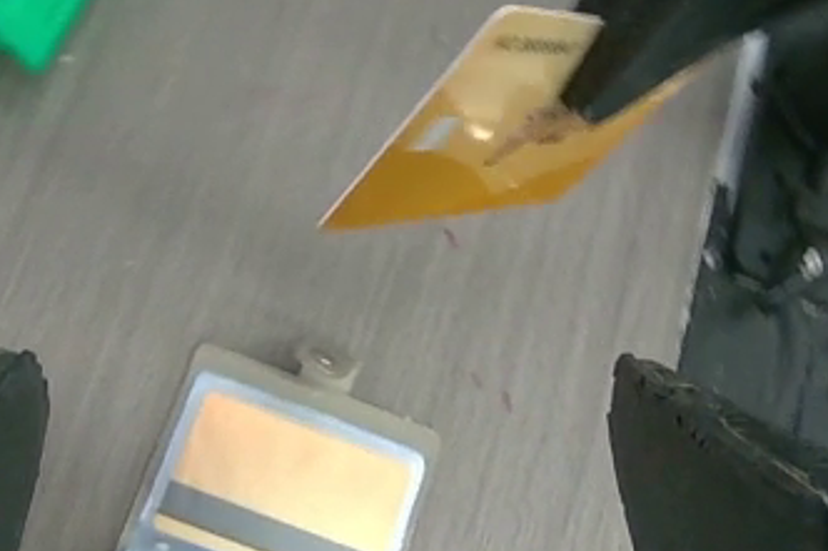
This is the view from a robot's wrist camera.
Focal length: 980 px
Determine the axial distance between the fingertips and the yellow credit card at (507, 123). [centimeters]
4.8 cm
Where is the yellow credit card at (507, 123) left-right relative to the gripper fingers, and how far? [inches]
right 1.3 in
